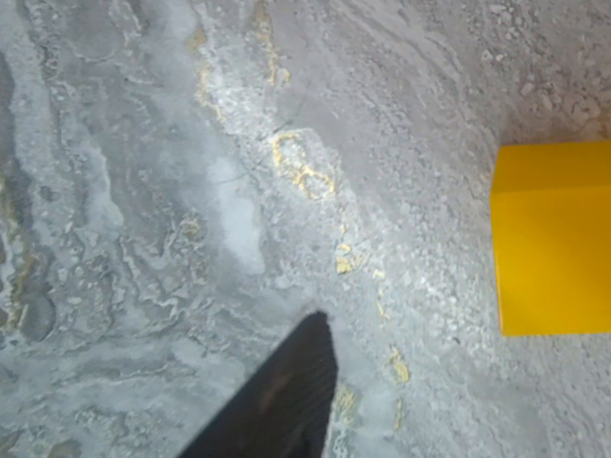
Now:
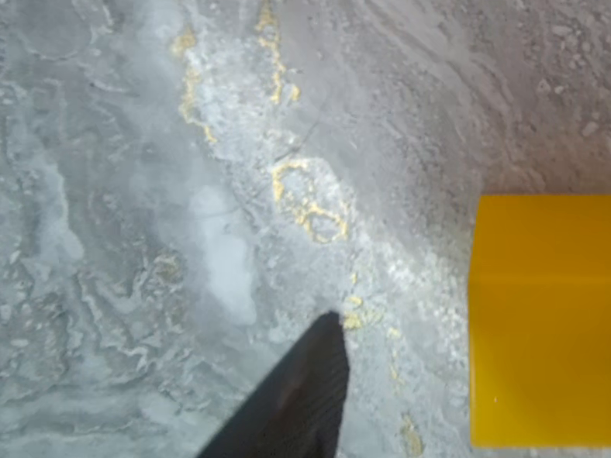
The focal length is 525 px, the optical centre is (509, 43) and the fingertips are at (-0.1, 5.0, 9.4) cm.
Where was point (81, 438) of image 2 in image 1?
[126, 381]
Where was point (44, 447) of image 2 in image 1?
[96, 391]
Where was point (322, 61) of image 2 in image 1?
[306, 47]
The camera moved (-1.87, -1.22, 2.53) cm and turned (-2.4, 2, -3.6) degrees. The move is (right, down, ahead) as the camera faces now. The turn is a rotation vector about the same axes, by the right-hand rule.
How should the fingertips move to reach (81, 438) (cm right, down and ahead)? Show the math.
In image 1: (126, 381)
Lens distortion: small
Without the rotation = (126, 381) rotated by (2.4, -2, 3.6) degrees = (87, 334)
Parallax in y = 334 − 438 = -104 px
Pixels from centre = 334 − 43 = 291 px
Depth = (focal length × move down − pixels from centre × move ahead) / parallax = (525 × (-1.22) − 291 × 2.53) / (-104) = (-640.5 − 736.23) / (-104) = -1376.73 / (-104) = 13.2 cm
Right of the camera ≈ -10.8 cm
Down from the camera ≈ 9.3 cm
Offset = (right, down, depth) − fingertips = (-10.8, 9.3, 13.2) − (-0.1, 5.0, 9.4) = (-10.7, 4.3, 3.8) cm
Between the fingers? no
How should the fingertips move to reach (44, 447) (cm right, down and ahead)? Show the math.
In image 1: (96, 391)
Lens distortion: small
Without the rotation = (96, 391) rotated by (2.4, -2, 3.6) degrees = (56, 343)
Parallax in y = 343 − 447 = -104 px
Pixels from centre = 343 − 43 = 300 px
Depth = (focal length × move down − pixels from centre × move ahead) / parallax = (525 × (-1.22) − 300 × 2.53) / (-104) = (-640.5 − 759) / (-104) = -1399.5 / (-104) = 13.5 cm
Right of the camera ≈ -12.0 cm
Down from the camera ≈ 9.8 cm
Offset = (right, down, depth) − fingertips = (-12.0, 9.8, 13.5) − (-0.1, 5.0, 9.4) = (-11.9, 4.8, 4.1) cm
Between the fingers? no
